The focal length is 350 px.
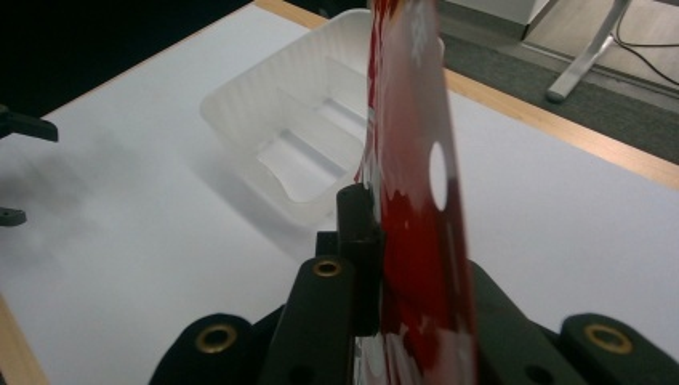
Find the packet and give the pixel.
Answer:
(412,185)

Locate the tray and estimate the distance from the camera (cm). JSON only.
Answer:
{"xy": [297, 137], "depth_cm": 41.7}

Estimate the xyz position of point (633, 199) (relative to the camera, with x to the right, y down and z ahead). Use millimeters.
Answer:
(291, 8, 342)

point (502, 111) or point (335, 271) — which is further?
point (502, 111)

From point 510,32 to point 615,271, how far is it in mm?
1552

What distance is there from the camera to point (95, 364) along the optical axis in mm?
288

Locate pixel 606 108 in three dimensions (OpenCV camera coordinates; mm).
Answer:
(999, -313, 1290)

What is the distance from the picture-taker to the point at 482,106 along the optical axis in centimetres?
43.0

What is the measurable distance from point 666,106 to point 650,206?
4.412 feet

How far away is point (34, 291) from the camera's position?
32.8 centimetres

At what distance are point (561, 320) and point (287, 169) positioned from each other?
29.4cm

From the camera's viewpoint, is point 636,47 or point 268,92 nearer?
point 268,92

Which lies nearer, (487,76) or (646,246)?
(646,246)

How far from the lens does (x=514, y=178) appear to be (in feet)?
1.197

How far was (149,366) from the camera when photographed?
28.4 cm

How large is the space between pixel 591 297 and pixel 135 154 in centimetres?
49.6

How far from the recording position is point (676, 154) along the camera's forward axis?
1.153m

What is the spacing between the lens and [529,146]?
15.33 inches

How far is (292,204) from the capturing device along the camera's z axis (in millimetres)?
314
